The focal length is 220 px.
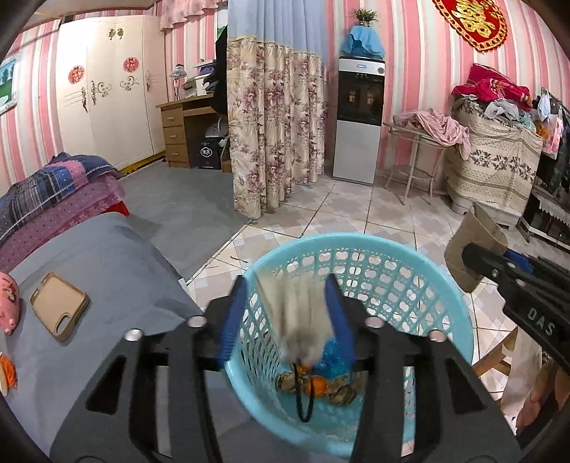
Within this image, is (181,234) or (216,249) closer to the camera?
(216,249)

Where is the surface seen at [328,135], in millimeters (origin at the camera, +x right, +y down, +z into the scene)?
(377, -789, 1765)

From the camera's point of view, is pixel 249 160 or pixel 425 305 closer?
pixel 425 305

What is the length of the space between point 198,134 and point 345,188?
154.6 centimetres

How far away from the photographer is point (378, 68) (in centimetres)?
117.7

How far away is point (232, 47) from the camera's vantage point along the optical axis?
0.700 m

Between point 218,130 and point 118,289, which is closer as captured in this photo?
point 118,289

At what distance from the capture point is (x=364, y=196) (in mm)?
1527

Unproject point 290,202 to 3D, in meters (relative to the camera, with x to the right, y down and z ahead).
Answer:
(0.041, -0.161, 1.430)

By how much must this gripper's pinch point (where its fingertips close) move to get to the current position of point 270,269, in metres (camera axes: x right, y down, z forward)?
(-0.016, 0.014, 0.116)

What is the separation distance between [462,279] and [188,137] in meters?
2.309

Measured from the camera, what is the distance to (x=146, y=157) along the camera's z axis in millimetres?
2348

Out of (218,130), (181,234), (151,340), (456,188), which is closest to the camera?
(151,340)

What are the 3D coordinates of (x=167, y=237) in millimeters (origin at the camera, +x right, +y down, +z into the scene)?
(-664, 58, 1122)

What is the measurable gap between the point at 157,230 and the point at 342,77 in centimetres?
166.6

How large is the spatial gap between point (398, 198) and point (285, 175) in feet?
2.938

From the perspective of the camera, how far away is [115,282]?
0.671ft

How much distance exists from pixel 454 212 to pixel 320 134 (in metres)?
1.214

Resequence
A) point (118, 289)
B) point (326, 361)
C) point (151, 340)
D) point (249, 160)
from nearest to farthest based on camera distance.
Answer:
point (151, 340)
point (118, 289)
point (326, 361)
point (249, 160)

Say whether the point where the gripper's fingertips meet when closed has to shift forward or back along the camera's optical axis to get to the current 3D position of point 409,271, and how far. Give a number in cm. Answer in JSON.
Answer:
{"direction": "forward", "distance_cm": 11.9}

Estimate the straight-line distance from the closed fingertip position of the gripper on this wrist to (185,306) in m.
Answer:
0.170

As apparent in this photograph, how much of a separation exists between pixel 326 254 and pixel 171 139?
2.316 meters

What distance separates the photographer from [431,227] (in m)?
1.184

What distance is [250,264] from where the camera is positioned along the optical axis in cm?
95.8

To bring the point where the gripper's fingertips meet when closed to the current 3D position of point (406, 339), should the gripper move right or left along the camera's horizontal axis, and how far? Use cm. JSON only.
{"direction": "right", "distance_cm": 4.8}

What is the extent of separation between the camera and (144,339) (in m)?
0.062

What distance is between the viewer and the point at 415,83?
1.320 m
